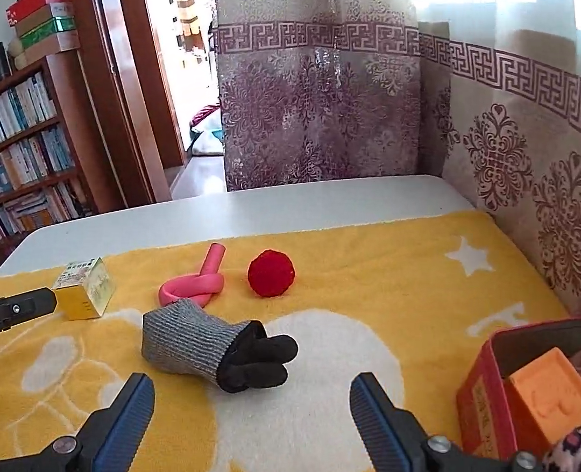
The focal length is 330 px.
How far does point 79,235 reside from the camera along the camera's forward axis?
463 mm

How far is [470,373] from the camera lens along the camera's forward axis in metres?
0.177

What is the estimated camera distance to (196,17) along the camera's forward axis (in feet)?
10.994

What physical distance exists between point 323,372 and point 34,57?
4.782 ft

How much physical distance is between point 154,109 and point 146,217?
81.13 inches

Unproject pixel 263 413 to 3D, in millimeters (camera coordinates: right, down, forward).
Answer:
(-16, 118, 198)

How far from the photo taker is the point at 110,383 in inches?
8.61

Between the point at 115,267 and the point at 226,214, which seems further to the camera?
the point at 226,214

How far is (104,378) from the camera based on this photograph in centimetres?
22.3

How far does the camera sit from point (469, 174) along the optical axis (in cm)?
42.9

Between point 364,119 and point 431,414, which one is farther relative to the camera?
point 364,119

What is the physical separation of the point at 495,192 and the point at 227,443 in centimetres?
42.6

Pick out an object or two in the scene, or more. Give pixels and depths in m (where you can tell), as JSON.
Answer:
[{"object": "red container", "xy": [487, 402], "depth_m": 0.146}, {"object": "orange block", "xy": [551, 400]}, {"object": "patterned curtain", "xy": [554, 182]}, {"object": "glove", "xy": [212, 351], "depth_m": 0.193}]

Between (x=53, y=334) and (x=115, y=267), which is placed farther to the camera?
(x=115, y=267)

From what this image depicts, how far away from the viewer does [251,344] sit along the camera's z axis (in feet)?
0.672

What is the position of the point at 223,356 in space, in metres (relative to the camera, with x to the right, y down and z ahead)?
(-0.041, 0.073, 0.190)

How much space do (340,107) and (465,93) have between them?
0.227 meters

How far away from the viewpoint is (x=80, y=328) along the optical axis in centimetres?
27.3
